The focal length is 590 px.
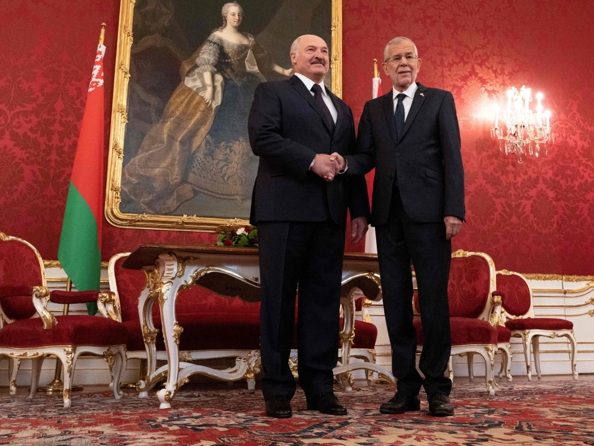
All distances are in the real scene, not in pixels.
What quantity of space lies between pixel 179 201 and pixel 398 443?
326 cm

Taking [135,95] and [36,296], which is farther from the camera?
[135,95]

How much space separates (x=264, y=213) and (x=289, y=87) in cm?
61

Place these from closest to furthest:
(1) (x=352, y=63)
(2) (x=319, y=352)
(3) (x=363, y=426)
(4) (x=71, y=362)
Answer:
(3) (x=363, y=426), (2) (x=319, y=352), (4) (x=71, y=362), (1) (x=352, y=63)

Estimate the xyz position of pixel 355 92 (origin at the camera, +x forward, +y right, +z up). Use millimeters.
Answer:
(5207, 523, 1153)

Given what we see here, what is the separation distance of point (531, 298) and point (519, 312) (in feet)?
0.83

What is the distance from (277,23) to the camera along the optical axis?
505cm

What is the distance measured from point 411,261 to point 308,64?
41.1 inches

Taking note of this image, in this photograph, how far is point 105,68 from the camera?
4.70 meters

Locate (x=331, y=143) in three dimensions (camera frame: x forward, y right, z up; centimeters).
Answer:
(267, 16, 36)

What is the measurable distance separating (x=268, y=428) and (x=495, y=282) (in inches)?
108

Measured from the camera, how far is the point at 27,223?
14.3ft

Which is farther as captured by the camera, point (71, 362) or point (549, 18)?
point (549, 18)

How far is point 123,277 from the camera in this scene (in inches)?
160

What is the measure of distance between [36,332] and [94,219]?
3.76 feet

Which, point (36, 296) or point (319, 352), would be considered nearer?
point (319, 352)

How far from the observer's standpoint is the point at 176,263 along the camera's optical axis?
2782 mm

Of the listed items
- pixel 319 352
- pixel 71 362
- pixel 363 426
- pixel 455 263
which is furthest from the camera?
pixel 455 263

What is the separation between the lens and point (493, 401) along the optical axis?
294 cm

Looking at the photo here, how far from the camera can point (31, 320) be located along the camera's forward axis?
3.32 meters

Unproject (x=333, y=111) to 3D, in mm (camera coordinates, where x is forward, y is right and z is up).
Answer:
(2768, 170, 525)

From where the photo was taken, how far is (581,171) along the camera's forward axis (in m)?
5.69

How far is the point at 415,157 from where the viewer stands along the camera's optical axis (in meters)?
2.60
